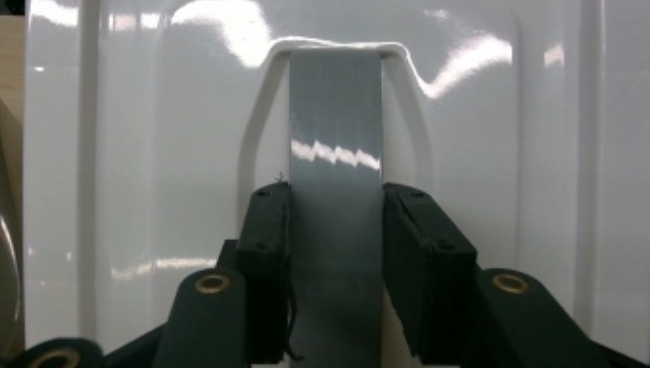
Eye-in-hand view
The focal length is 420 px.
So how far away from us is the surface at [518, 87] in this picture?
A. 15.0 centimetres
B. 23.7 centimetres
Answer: A.
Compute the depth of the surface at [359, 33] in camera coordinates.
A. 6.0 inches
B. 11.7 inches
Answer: A.
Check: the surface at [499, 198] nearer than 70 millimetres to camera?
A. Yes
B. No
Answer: B.
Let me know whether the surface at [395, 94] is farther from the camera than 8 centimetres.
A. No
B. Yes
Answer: B.
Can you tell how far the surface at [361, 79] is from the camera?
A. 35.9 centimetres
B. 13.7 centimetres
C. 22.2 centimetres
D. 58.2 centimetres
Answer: B.
